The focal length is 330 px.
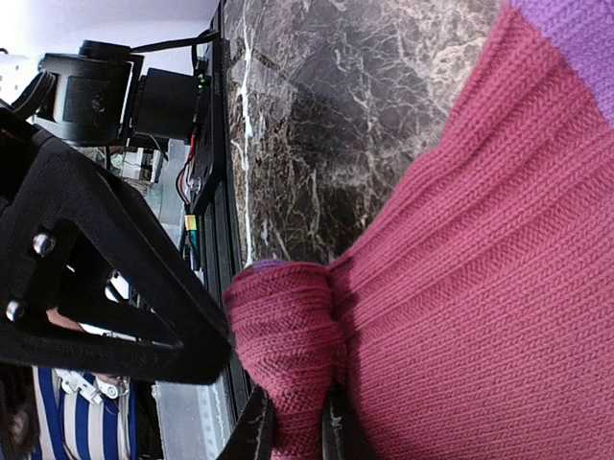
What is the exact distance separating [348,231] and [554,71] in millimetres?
75

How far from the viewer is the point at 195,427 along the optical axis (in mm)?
257

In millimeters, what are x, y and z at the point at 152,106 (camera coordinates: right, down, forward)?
(-123, -104, 244)

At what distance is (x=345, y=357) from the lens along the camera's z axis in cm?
8.8

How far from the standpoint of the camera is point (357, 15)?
0.342 feet

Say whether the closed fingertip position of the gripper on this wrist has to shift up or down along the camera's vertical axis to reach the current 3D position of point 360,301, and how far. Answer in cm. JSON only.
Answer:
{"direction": "up", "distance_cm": 3.3}

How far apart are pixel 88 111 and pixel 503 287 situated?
26.8 cm

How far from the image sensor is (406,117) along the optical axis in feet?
0.275

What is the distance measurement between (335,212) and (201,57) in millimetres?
308

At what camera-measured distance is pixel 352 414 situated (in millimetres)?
71

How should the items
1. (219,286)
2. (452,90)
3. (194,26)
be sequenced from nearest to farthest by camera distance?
(452,90) < (219,286) < (194,26)

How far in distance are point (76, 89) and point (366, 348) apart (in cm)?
25.3

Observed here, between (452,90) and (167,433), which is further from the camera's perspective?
(167,433)

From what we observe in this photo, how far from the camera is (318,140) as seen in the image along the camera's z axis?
0.122 meters

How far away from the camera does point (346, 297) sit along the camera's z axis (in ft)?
0.299

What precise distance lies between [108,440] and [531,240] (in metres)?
1.011

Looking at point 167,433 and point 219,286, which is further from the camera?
point 167,433

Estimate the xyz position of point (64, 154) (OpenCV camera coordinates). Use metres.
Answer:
(-0.058, -0.019, 0.066)

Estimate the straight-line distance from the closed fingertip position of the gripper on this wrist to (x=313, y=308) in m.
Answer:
0.031

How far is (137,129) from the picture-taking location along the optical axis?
0.253 metres

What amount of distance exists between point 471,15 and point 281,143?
10.3 cm

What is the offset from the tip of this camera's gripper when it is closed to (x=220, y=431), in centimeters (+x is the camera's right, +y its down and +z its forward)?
(-5.4, 8.5, 9.8)

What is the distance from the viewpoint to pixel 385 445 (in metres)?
0.071

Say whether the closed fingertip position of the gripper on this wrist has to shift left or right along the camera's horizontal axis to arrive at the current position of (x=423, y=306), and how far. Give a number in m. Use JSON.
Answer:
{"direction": "right", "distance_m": 0.027}

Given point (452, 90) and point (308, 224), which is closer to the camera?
point (452, 90)

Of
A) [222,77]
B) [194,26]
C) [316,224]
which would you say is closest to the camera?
[316,224]

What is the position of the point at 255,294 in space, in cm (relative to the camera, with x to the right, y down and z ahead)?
(-1.2, 1.8, 9.1)
